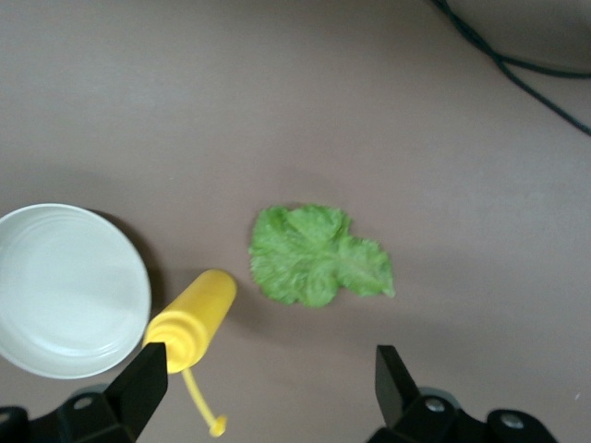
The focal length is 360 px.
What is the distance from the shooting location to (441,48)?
369 millimetres

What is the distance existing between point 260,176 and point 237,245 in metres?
0.08

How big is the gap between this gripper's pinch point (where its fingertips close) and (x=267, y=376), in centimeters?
28.9

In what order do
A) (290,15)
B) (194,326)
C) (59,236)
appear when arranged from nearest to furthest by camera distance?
(194,326) < (290,15) < (59,236)

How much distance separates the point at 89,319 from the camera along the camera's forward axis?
1.349 ft

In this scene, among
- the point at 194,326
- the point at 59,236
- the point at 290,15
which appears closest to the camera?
the point at 194,326

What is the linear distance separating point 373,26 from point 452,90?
107 millimetres

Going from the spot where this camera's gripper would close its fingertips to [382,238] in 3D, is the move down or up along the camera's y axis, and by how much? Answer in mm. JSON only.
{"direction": "up", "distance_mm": 42}

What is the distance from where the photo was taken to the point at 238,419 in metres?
0.43

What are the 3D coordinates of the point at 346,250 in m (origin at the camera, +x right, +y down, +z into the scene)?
(0.053, 0.030, 0.387)

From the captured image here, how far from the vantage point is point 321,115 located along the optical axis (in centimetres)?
38.1

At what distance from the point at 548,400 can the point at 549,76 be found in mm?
370

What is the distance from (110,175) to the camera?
393 millimetres

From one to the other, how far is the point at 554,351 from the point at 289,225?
0.34 meters

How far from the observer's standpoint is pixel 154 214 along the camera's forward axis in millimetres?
399

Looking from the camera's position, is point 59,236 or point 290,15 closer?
point 290,15

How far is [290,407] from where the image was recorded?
0.43 meters

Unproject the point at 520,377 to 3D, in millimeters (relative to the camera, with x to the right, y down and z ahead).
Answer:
(263, 183, 418)

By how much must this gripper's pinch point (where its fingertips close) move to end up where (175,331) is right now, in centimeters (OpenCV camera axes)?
(-7.9, 2.0, 9.8)

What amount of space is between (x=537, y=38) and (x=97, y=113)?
471 millimetres

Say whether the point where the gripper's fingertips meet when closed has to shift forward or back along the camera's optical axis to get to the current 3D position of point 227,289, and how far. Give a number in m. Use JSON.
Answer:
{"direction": "forward", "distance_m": 0.211}

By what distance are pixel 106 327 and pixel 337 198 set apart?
0.997 feet

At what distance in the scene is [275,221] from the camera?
0.38m

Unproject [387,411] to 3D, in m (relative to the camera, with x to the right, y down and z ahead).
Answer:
(0.032, 0.068, 0.127)

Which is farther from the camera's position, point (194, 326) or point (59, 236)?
point (59, 236)

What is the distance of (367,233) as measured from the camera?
39.9cm
